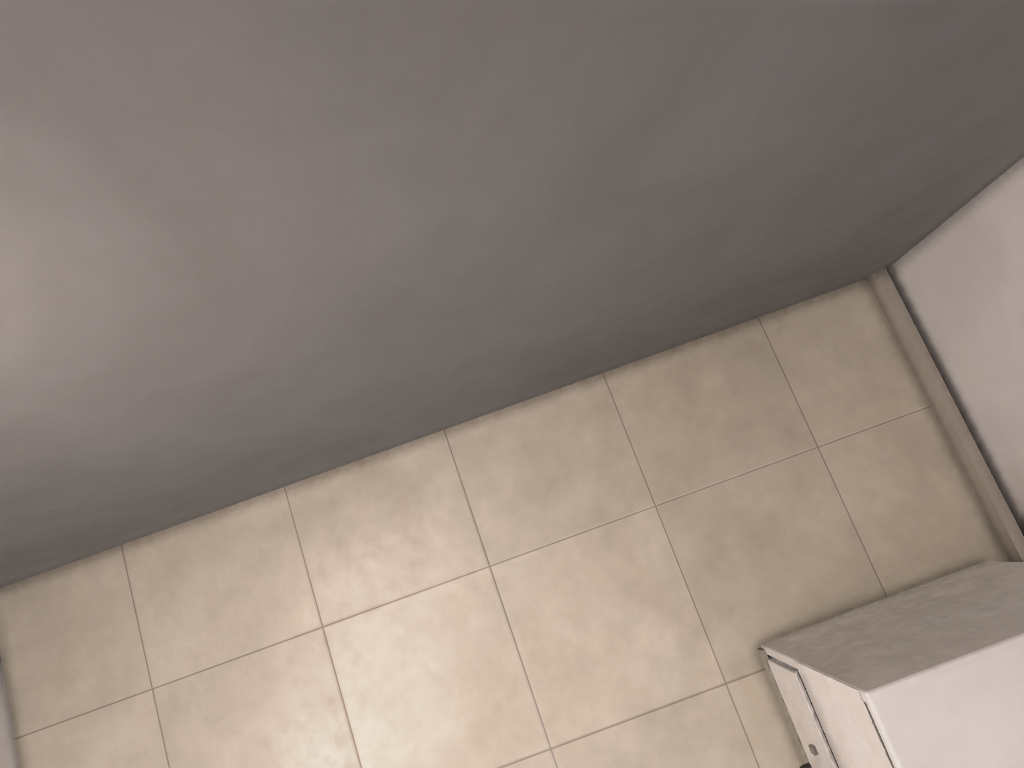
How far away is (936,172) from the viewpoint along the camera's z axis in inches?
66.66

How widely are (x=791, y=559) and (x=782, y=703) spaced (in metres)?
0.45

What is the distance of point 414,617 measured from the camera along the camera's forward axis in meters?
2.40

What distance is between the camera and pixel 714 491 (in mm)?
2447

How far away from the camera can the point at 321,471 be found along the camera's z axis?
2.50m

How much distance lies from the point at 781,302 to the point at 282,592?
198.4 cm

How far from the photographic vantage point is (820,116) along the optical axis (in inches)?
46.98

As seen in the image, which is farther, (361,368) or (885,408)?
(885,408)

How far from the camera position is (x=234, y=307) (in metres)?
1.12

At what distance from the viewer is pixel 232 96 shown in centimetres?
70.1

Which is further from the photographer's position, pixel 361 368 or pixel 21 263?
pixel 361 368

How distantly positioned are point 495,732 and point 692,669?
0.67 metres

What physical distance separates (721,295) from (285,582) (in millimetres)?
1716

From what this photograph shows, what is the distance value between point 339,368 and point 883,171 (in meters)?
1.26

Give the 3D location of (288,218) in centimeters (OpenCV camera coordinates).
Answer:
(-29.3, -21.7, 93.6)

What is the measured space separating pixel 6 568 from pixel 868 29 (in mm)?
2660

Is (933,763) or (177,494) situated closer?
(933,763)

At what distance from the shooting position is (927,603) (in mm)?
2084

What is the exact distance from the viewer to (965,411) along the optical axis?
2.40m

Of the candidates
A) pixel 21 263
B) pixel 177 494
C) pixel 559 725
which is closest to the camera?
pixel 21 263

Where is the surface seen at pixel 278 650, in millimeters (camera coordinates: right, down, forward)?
(-785, 896, 2401)

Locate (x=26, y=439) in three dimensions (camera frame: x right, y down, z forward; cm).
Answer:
(-90.4, 10.3, 133.0)

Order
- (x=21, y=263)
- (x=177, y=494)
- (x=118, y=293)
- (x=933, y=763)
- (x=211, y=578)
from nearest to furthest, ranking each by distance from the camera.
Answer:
(x=21, y=263)
(x=118, y=293)
(x=933, y=763)
(x=177, y=494)
(x=211, y=578)
